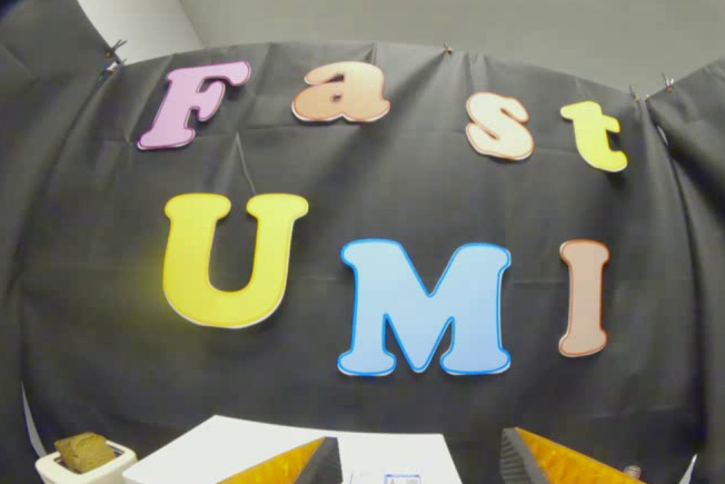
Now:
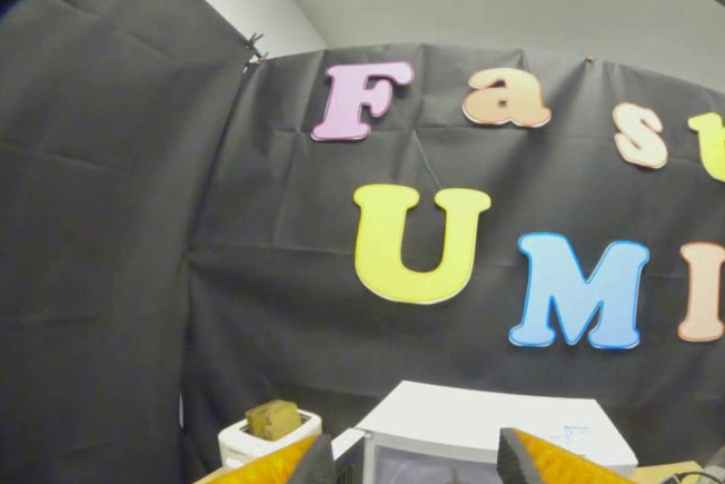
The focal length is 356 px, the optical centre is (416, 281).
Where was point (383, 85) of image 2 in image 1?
[216, 86]
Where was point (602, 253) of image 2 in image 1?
[448, 259]
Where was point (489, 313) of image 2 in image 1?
[314, 336]
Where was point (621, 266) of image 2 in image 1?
[473, 273]
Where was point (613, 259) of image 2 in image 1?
[463, 266]
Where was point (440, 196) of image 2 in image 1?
[253, 203]
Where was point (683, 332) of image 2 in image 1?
[563, 346]
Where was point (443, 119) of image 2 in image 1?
[271, 119]
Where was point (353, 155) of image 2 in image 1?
[173, 163]
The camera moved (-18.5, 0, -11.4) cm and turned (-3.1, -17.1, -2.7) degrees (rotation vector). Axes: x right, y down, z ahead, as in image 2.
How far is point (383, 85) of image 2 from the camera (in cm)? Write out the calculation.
Match in image 1: (216, 86)
Lens distortion: too large to triangulate
Estimated depth ≈ 95.9 cm
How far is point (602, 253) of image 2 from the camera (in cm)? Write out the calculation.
Match in image 1: (448, 259)
Lens distortion: too large to triangulate
Estimated depth ≈ 81.4 cm
